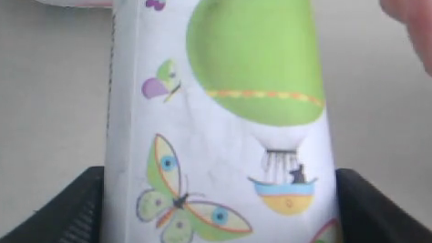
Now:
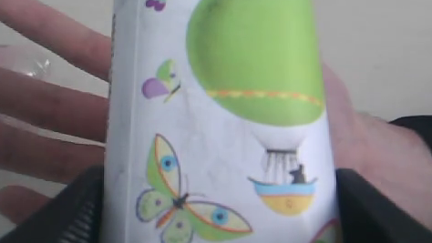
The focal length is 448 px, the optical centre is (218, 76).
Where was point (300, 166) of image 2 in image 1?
moved
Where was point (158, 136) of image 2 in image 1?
moved
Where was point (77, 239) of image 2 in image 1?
on the gripper
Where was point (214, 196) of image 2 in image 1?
moved
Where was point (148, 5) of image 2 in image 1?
moved
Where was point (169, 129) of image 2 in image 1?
moved
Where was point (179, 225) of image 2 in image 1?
moved
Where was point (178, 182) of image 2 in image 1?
moved
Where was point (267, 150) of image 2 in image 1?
moved
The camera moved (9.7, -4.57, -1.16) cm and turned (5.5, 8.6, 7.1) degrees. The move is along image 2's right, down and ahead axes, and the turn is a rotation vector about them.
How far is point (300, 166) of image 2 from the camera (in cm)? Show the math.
In image 1: it moved, so can't triangulate
Estimated depth: about 9.4 cm
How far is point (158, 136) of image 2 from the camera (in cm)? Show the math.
In image 1: it moved, so can't triangulate
Estimated depth: about 9.4 cm
